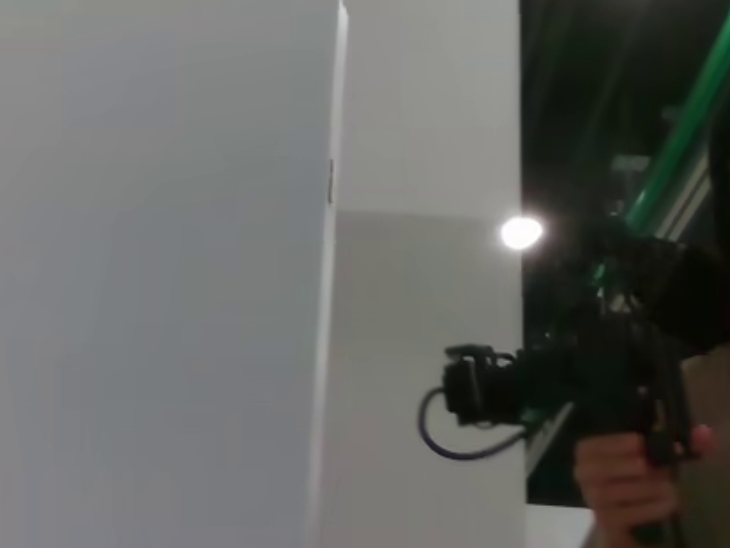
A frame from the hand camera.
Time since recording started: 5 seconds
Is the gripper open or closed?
It isn't possible to tell, because no gripper jaws can be clearly made out.

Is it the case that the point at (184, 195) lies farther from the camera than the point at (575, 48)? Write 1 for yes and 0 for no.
0

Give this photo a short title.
Hand-held device beside pale panels

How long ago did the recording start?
The recording started 5 seconds ago.

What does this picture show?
It shows large pale grey and white panels on the left, and on the right a hand holding a dark device with a looped cable, near a bright light and a dark background with a green bar.

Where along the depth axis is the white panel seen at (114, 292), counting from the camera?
88.5 cm

